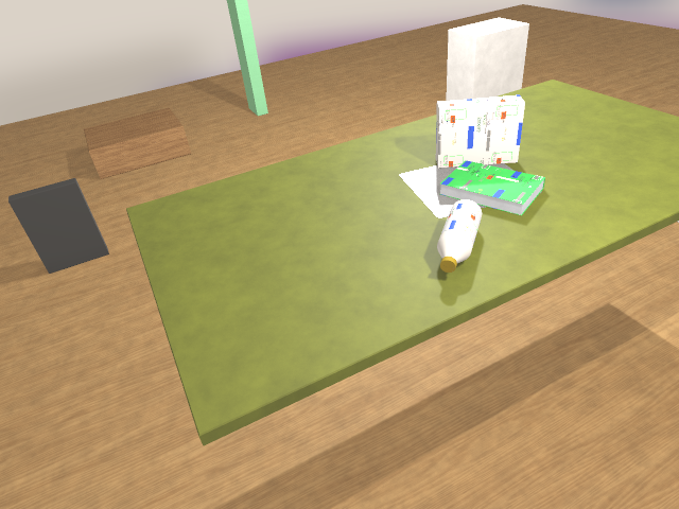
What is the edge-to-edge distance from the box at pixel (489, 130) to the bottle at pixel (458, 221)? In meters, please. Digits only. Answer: 0.275
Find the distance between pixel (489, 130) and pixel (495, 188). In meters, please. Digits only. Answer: 0.194
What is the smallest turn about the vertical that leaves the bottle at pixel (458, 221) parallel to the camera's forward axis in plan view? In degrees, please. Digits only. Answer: 25
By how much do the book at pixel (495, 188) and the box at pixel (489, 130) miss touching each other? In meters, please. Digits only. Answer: 0.026
